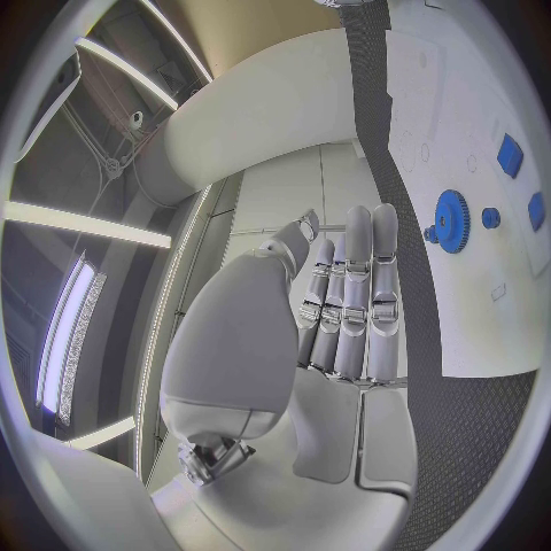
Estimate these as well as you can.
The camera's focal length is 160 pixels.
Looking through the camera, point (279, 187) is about 1.48 meters away.
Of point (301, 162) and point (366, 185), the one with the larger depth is point (301, 162).
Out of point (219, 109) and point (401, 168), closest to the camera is point (401, 168).
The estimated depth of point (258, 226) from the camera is 1.33 meters.
